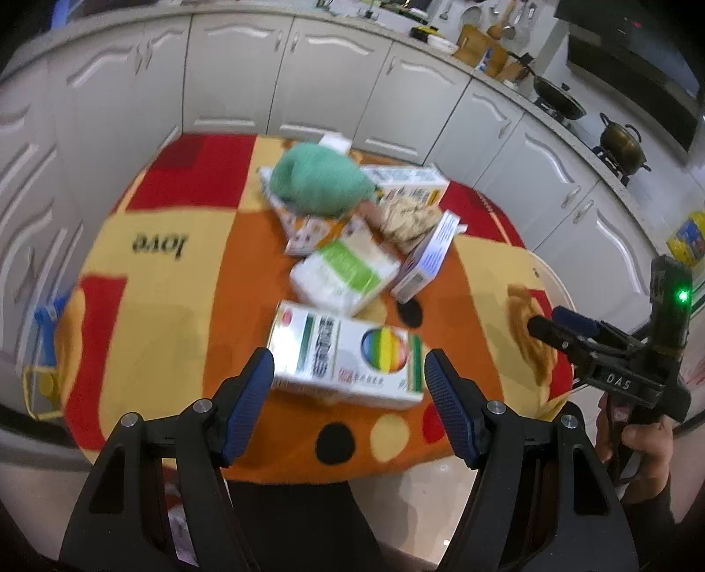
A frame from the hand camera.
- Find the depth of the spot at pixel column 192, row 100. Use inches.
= 35.1
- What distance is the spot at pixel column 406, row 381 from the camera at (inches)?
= 6.5
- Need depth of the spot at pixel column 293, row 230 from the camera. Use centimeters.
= 21.6
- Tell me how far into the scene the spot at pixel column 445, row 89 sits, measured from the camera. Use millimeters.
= 1055
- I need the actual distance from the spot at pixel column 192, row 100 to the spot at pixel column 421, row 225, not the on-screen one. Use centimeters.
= 132.2
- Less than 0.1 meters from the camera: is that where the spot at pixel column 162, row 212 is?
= no
